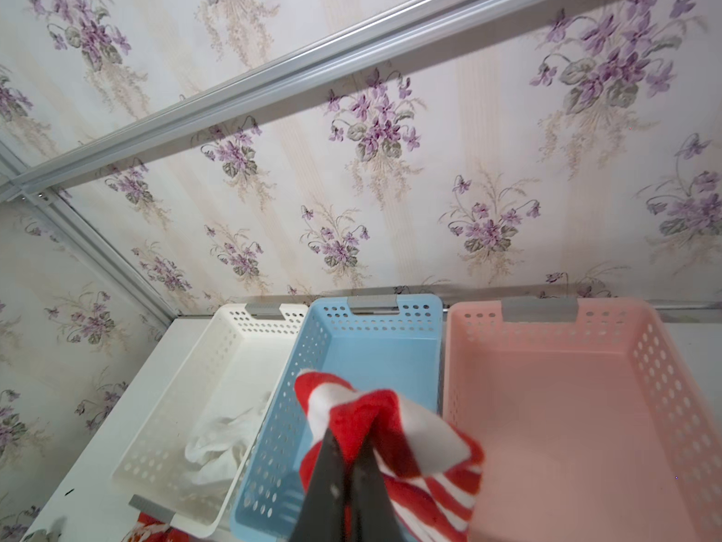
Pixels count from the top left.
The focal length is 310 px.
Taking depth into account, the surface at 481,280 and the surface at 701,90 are 0.29 m apart.
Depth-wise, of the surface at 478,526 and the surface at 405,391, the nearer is the surface at 478,526.
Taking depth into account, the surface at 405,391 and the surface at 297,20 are 0.45 m apart.
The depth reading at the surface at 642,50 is 0.29 m.
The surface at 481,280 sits 0.50 m from the camera.
